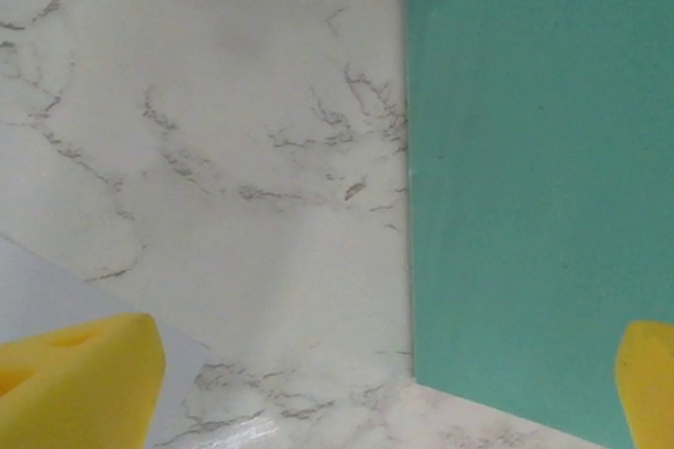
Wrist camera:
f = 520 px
- How far in front of the end effector tip, along its axis, is the files at [20, 282]?
- Roughly 6.2 cm.
- Which side of the fingers is the files at [20, 282] on, and how far over?
- About 12.5 cm to the left.
